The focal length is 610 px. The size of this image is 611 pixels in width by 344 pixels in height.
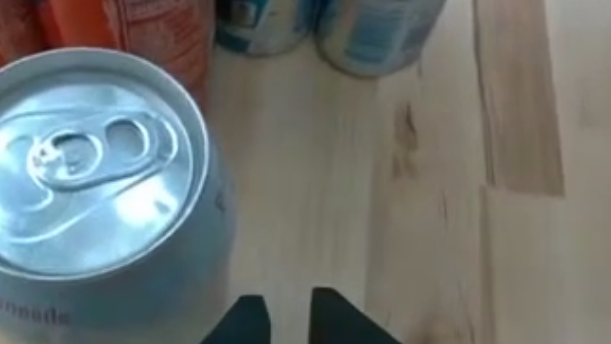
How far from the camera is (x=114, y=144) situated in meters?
0.121

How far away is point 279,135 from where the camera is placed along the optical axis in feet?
0.907

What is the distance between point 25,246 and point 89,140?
0.025m

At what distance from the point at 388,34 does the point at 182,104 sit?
0.164 m

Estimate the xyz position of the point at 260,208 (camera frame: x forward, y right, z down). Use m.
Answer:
(0.256, -0.019, 0.015)

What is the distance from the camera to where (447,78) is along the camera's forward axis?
36.8cm

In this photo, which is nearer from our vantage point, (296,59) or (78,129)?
(78,129)

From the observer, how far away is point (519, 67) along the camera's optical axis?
1.243 feet

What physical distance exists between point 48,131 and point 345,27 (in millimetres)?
179

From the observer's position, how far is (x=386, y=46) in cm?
27.7

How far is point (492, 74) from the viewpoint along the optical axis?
1.223ft

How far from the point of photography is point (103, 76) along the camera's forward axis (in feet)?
0.426

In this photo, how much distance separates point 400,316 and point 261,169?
0.094 m

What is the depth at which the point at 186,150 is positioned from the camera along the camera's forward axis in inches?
4.82

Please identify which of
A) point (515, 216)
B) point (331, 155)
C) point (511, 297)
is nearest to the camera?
point (331, 155)

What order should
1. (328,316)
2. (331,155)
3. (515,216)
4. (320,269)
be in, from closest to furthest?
1. (328,316)
2. (320,269)
3. (331,155)
4. (515,216)

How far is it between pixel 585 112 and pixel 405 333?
17.2cm

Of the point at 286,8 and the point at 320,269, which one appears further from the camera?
the point at 286,8

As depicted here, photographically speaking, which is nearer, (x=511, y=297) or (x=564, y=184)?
(x=511, y=297)

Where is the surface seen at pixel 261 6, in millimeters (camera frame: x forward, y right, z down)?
(269, -20, -71)

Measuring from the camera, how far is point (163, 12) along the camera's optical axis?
19.9 centimetres

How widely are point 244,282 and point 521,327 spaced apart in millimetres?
136

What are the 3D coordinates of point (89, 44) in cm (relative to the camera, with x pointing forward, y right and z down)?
(20.5, -7.4, -4.4)
